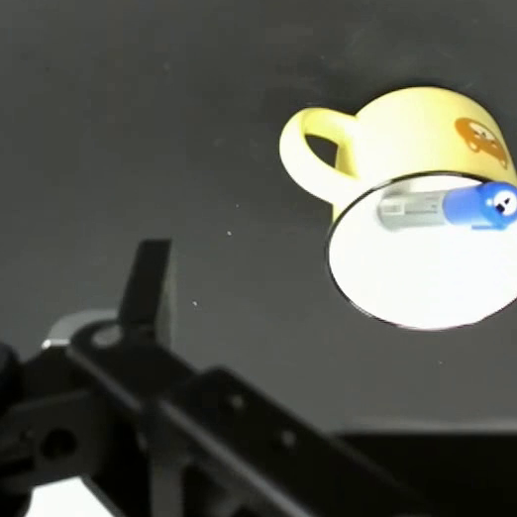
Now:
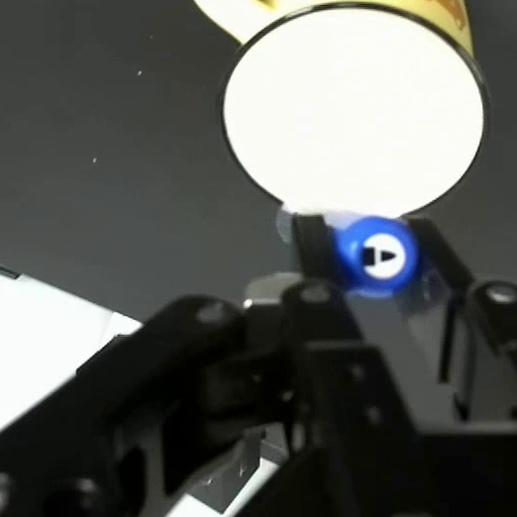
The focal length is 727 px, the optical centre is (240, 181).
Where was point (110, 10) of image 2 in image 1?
[206, 174]
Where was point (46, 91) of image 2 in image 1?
hidden
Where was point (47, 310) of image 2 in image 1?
hidden
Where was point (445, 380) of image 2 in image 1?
on the gripper
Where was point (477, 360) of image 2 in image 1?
on the gripper
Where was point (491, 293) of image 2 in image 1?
on the gripper
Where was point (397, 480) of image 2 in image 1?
on the gripper
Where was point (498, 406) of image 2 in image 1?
on the gripper
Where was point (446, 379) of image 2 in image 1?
on the gripper
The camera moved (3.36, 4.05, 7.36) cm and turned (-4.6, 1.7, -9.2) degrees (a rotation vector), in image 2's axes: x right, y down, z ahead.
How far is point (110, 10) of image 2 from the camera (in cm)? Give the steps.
In image 1: (206, 174)
Lens distortion: small
With the camera's turn undone = (206, 174) rotated by (4.6, -1.7, 9.2) degrees = (190, 109)
Shift in y = 109 - 10 = 99 px
Pixels from centre = 109 - 181 = -72 px
Depth = (focal length * move down - pixels from centre * move ahead) / shift = (727 * 4.05 - (-72) * 7.36) / 99 = (2944.35 - (-529.92)) / 99 = 3474.27 / 99 = 35.1 cm
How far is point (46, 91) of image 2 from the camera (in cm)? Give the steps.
In image 1: hidden, so can't triangulate
Estimated depth: about 38.9 cm
